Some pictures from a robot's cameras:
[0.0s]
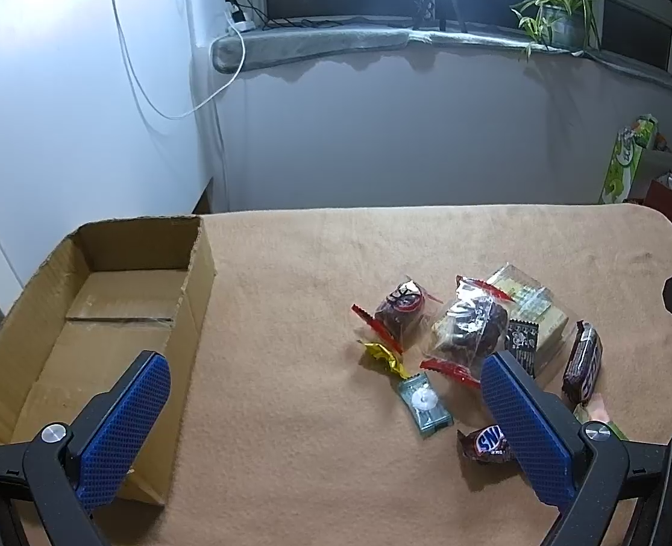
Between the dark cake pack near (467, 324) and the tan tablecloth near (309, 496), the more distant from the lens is the dark cake pack.
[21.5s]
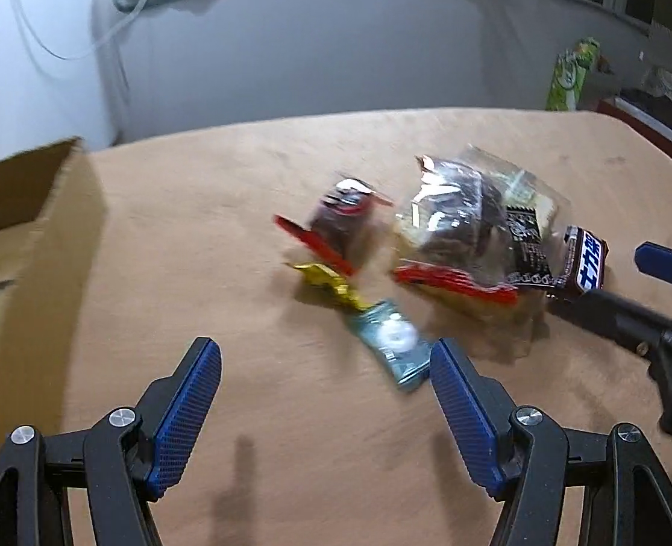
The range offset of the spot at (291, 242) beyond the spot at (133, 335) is 5.2 cm.
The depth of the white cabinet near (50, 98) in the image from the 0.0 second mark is 27.0 cm.
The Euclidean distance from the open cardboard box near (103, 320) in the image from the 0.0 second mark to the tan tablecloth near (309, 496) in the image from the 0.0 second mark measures 25.1 cm.
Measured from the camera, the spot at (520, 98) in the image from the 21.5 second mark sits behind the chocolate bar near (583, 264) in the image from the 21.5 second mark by 65.2 cm.
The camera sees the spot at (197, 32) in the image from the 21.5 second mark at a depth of 57.0 cm.
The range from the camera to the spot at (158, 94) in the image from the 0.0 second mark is 53.0 cm.
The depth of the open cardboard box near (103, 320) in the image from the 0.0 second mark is 30.8 cm.
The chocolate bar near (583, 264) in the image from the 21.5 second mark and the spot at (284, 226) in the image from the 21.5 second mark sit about 17.9 cm from each other.
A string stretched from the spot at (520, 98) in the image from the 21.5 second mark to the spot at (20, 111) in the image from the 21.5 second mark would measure 108.5 cm.
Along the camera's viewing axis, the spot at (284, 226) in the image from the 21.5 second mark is 20.7 cm out.
